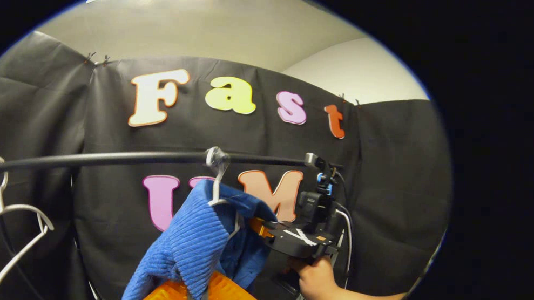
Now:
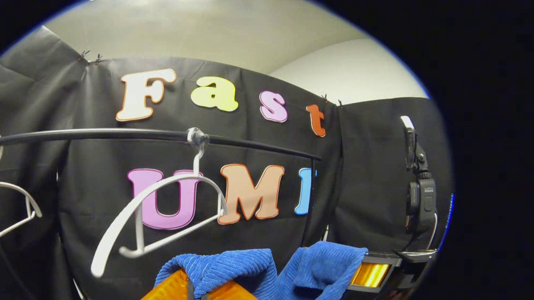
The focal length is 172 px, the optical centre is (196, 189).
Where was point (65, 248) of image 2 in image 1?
[81, 252]
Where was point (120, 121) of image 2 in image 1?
[133, 126]
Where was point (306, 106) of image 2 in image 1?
[325, 106]
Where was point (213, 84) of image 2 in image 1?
[228, 85]
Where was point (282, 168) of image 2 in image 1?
[300, 173]
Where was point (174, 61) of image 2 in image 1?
[185, 61]
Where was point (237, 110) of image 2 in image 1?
[255, 112]
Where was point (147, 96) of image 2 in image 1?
[160, 99]
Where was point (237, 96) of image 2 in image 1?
[254, 97]
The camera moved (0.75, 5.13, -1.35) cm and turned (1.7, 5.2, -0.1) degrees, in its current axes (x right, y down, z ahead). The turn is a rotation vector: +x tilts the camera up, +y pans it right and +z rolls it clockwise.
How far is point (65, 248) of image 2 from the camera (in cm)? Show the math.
Match in image 1: (81, 252)
Lens distortion: too large to triangulate
Depth by eye ≈ 56.7 cm
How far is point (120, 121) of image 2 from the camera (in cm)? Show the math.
Match in image 1: (133, 126)
Lens distortion: too large to triangulate
Depth by eye ≈ 61.1 cm
